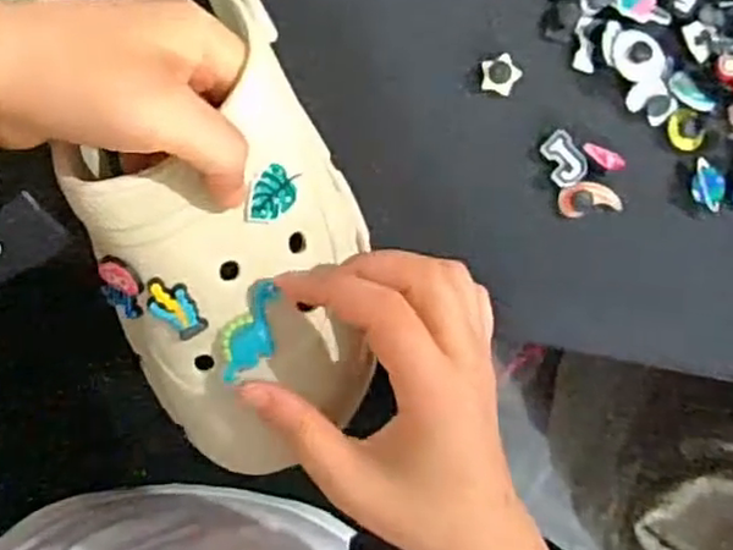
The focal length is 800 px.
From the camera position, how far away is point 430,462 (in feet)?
1.012

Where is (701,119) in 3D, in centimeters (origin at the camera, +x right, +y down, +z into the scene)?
(17.0, -7.9, 44.9)

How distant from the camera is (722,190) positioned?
0.453 meters

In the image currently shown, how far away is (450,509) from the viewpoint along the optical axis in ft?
1.034

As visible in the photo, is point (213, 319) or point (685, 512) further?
point (685, 512)

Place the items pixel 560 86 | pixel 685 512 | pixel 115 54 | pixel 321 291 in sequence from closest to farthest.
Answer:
1. pixel 115 54
2. pixel 321 291
3. pixel 560 86
4. pixel 685 512

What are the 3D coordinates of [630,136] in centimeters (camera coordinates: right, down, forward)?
(13.6, -7.2, 45.3)

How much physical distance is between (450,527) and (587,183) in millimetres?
205

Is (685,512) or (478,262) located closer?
(478,262)

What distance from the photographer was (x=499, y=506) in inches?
12.88

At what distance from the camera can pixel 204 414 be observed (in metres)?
0.328

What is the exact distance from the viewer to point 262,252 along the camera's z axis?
31.7cm

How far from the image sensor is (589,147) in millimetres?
437

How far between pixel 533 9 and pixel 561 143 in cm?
7.0

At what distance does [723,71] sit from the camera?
1.451 ft

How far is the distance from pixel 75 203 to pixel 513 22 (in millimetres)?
257

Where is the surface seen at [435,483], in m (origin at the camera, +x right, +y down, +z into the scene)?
(0.026, 0.081, 0.311)

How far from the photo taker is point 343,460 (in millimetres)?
309

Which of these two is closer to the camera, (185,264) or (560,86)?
(185,264)

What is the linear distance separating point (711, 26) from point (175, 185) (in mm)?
306

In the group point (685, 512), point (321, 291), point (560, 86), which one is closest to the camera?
point (321, 291)
